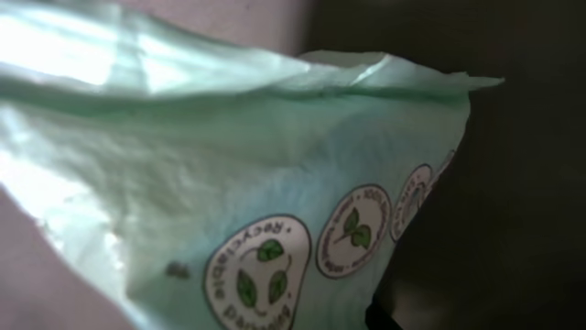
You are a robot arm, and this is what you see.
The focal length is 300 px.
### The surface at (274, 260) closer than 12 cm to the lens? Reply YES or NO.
YES

